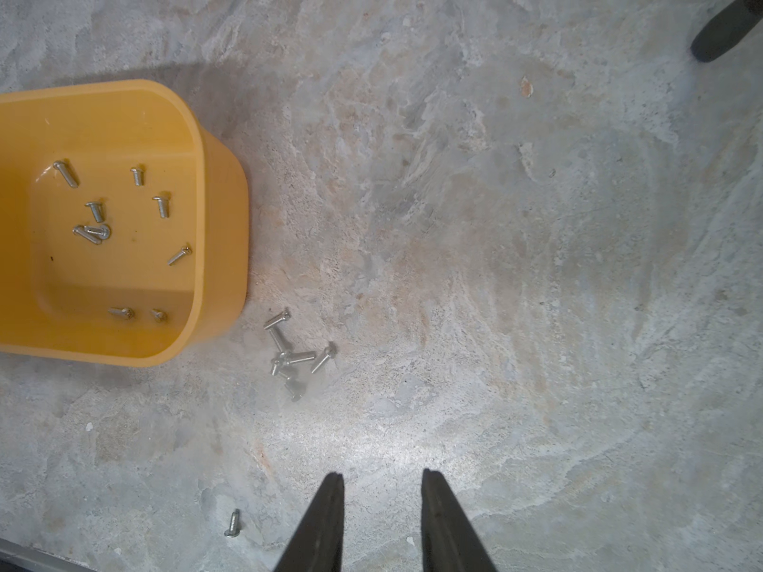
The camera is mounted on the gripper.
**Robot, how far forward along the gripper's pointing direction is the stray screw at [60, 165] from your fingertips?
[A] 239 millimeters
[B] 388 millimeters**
[A] 239 millimeters

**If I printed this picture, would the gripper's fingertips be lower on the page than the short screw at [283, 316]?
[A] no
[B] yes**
[B] yes

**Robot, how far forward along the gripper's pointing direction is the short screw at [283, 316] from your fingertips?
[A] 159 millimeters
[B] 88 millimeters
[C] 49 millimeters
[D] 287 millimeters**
[A] 159 millimeters

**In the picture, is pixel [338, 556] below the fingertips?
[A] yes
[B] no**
[A] yes

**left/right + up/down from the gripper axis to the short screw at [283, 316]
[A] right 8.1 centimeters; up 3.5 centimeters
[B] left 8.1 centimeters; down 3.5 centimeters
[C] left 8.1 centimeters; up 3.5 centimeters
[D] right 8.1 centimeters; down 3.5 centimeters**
[B] left 8.1 centimeters; down 3.5 centimeters

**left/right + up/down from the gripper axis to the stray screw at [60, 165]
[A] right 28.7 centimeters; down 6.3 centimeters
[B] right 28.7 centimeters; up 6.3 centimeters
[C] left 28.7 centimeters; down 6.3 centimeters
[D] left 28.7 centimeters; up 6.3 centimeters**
[D] left 28.7 centimeters; up 6.3 centimeters

